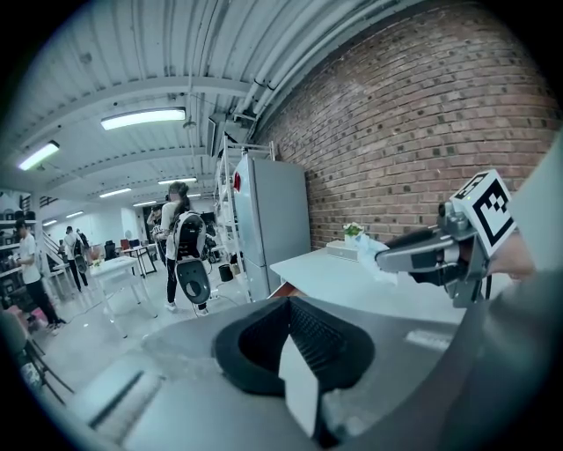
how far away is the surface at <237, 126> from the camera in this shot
1.727 m
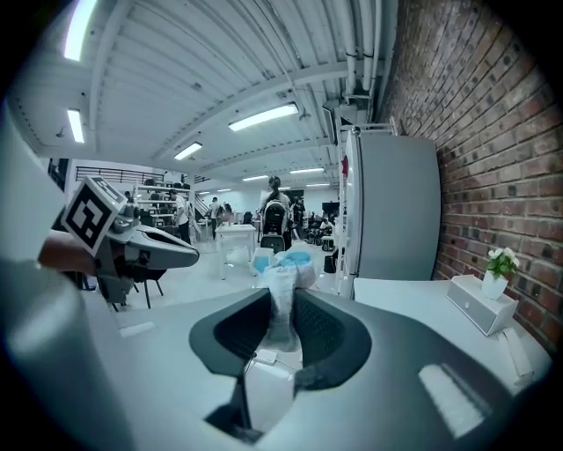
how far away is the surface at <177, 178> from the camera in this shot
3.903 m
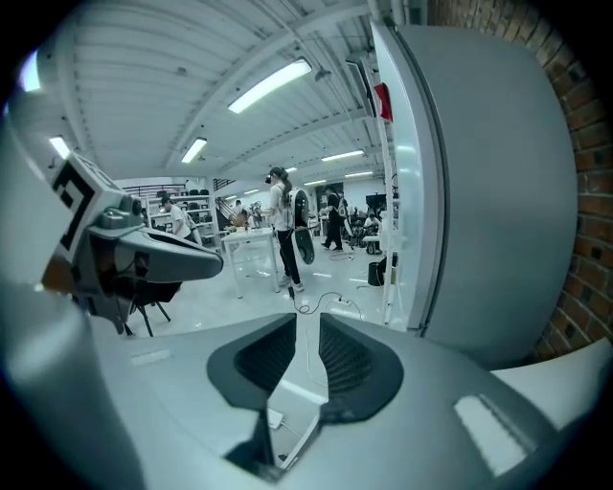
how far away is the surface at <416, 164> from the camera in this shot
0.255 m
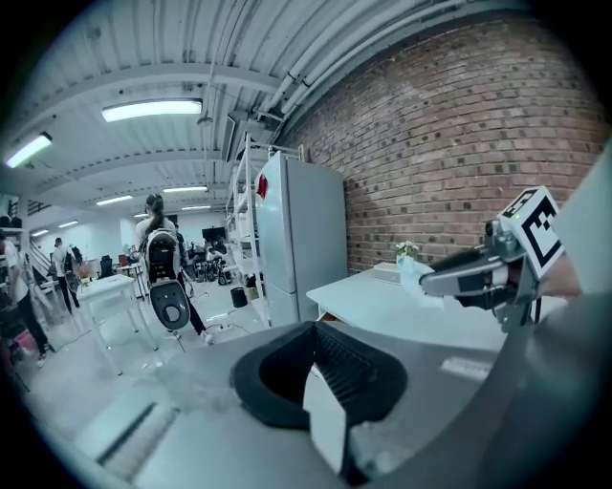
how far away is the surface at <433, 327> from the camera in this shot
0.327 m
